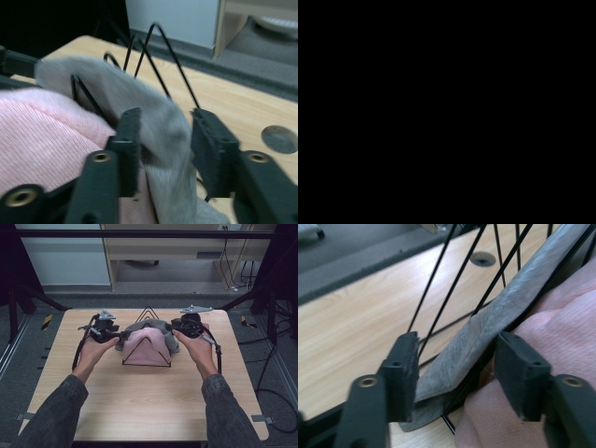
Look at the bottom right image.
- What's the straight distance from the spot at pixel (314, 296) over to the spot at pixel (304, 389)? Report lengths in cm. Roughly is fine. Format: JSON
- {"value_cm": 110}
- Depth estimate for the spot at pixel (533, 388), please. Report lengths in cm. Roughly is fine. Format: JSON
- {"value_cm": 7}
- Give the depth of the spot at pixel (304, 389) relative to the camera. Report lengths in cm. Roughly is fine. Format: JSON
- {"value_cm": 22}
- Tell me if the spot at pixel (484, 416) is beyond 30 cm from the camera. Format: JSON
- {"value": false}
